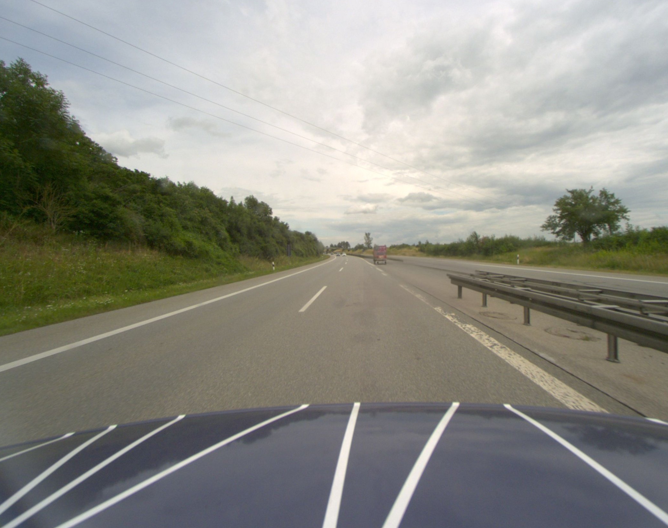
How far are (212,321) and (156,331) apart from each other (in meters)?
1.20

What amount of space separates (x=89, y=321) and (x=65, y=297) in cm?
512

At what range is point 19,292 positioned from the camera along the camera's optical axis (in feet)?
37.6

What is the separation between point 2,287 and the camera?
11.4 metres

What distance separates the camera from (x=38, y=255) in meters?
14.5

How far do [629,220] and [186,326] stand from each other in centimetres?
3839

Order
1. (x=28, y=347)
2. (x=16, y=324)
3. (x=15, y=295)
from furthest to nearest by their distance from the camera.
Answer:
(x=15, y=295), (x=16, y=324), (x=28, y=347)

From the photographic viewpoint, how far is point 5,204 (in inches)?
598

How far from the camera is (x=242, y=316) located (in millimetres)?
8471

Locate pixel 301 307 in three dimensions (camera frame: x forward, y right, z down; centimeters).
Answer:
(929, -97, 137)

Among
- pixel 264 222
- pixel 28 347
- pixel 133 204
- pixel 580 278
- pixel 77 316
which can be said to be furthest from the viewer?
pixel 264 222

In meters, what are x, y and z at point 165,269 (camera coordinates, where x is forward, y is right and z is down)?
(19.46, -10.53, 0.32)

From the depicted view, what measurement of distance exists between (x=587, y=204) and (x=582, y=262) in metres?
8.30

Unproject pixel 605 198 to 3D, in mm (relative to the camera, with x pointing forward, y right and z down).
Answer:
(27610, 28001, -6686)

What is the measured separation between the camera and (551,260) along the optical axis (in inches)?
1128

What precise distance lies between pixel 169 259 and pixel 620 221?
41.2 meters

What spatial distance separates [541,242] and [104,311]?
46470 mm

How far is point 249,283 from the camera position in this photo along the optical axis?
18.3 metres

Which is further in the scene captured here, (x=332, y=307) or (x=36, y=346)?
(x=332, y=307)

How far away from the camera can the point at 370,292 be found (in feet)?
39.5

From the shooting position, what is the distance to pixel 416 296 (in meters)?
10.2

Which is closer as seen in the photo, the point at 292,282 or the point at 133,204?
the point at 292,282

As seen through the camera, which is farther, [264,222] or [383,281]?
[264,222]
